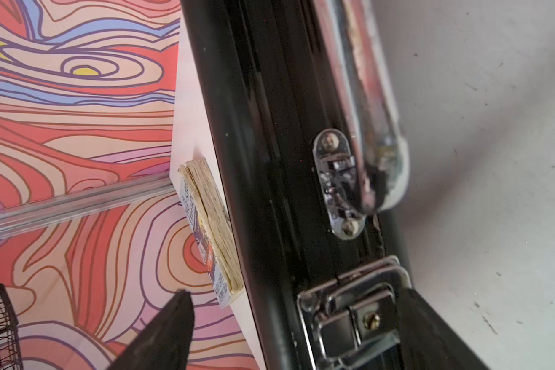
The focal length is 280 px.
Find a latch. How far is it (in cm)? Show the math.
Pixel: (348, 312)
Edge pixels: (340, 275), (375, 356)
Size in the image = sqrt((375 - 340)^2 + (356 - 275)^2) = 88 px
Physical size: about 2.8 cm
Distance from the camera = focal length * physical size / size in the image = 280 * 2.8 / 88 = 8.9 cm
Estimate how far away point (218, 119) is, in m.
0.093
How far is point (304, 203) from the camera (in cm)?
9.7
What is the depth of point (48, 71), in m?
0.427
